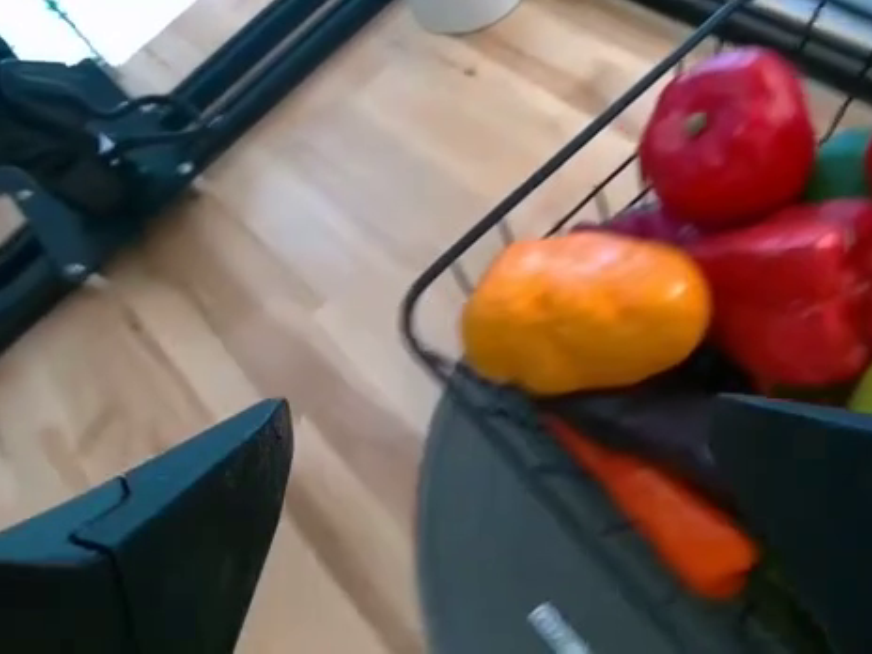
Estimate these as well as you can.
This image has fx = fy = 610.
Query: Is the gripper's right side, from the camera's view, the side facing the red fruit seen at (x=726, y=153)?
Result: yes
Query: If the red fruit seen at (x=726, y=153) were pushed sideways toward the image's middle, would it go right or left?
Result: left
